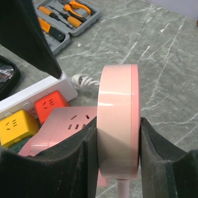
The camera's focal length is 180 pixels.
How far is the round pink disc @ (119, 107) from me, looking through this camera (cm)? About 11.8 centimetres.
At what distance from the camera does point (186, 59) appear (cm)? About 45.6 centimetres.
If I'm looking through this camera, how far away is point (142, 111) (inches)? About 16.5 inches.
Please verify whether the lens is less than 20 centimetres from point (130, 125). Yes.
